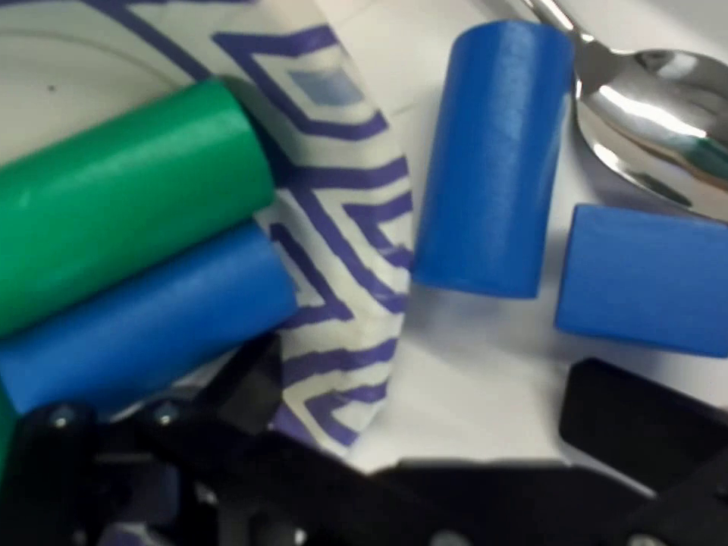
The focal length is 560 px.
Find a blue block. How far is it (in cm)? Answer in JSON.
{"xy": [651, 280], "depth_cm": 12.5}
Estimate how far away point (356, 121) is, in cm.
12.4
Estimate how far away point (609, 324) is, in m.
0.13
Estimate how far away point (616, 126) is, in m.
0.15
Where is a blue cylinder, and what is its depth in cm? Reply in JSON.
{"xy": [494, 158], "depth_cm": 12.7}
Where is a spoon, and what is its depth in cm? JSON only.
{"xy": [675, 128], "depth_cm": 14.3}
